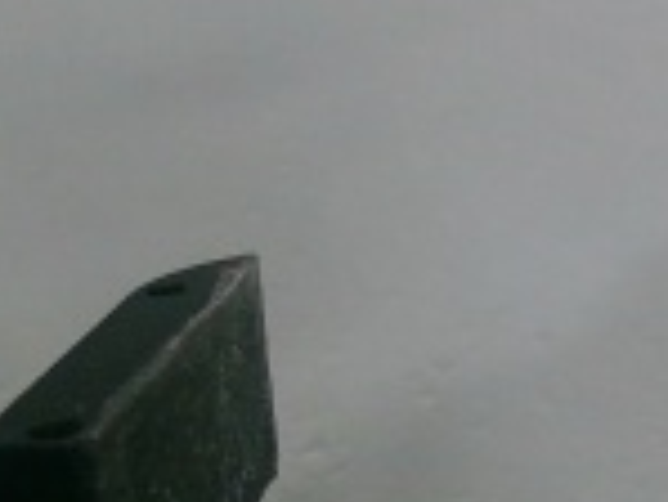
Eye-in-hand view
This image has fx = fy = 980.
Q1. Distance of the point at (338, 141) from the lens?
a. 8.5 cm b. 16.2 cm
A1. b

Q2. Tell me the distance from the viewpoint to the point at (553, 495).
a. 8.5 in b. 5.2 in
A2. b

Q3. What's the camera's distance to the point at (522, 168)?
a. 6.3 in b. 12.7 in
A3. a

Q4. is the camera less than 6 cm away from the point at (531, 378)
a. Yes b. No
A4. b

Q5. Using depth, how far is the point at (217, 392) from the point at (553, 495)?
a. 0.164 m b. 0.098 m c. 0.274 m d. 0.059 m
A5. d

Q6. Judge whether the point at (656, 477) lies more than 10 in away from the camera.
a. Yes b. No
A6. b

